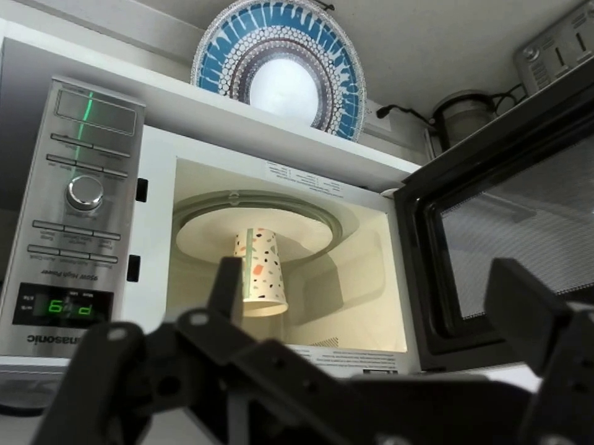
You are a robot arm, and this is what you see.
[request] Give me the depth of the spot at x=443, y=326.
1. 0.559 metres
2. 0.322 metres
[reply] 1
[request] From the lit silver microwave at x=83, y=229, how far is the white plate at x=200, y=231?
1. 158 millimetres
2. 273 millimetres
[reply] 2
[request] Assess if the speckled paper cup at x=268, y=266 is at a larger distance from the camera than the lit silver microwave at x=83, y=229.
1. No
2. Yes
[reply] 2
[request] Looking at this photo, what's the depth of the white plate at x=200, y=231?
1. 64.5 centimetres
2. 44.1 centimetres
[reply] 1
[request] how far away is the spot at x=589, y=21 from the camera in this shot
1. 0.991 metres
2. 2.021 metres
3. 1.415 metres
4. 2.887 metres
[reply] 1
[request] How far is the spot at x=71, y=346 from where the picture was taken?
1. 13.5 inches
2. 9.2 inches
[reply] 1
